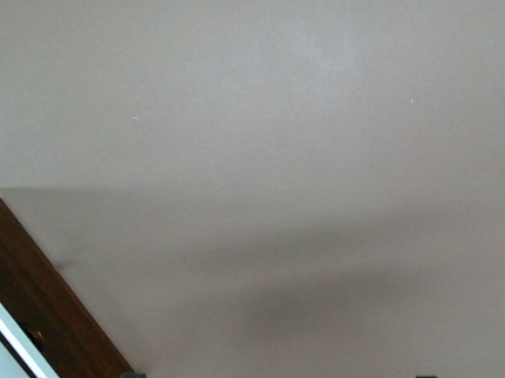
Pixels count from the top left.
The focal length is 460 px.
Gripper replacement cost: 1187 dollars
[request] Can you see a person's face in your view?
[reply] No, there is no face in view.
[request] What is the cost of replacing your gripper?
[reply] Replacing the gripper costs 1187 dollars.
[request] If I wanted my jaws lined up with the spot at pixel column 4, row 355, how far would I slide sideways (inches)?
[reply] 10.7 to the left
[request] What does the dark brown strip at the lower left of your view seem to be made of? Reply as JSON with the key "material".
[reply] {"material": "wood"}
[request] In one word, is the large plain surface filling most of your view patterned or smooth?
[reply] Smooth
